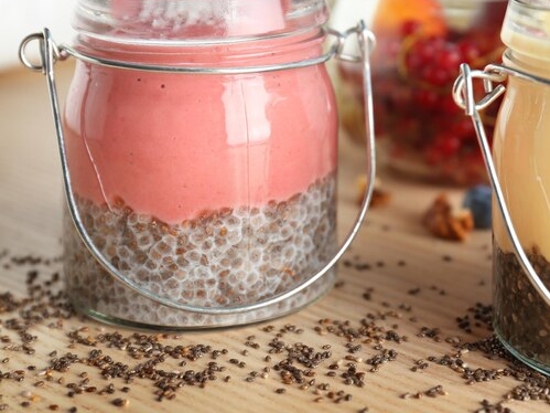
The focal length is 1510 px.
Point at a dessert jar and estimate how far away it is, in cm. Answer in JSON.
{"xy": [198, 146], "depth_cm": 40.6}
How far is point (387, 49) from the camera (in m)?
0.52
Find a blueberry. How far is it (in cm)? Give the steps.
Position in the image: (480, 205)
Edges: (477, 184), (483, 228)
Span in pixels = sqrt((483 - 477)^2 + (228 - 184)^2) = 44 px
True span ≈ 1.4 cm
Depth = focal length * true span / span in pixels = 1510 * 1.4 / 44 = 48.0 cm
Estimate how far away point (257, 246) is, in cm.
41.9
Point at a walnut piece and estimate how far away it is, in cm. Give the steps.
Position in the image: (448, 220)
Edges: (428, 209), (468, 232)
Span in pixels = sqrt((468 - 428)^2 + (232 - 209)^2) = 46 px
True span ≈ 1.5 cm
Depth = focal length * true span / span in pixels = 1510 * 1.5 / 46 = 49.2 cm
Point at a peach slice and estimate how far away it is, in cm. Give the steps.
Position in the image: (409, 11)
Edges: (377, 9), (444, 18)
Span in pixels = sqrt((444 - 377)^2 + (18 - 9)^2) = 68 px
True span ≈ 2.3 cm
Depth = focal length * true span / span in pixels = 1510 * 2.3 / 68 = 51.1 cm
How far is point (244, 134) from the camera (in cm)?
40.9
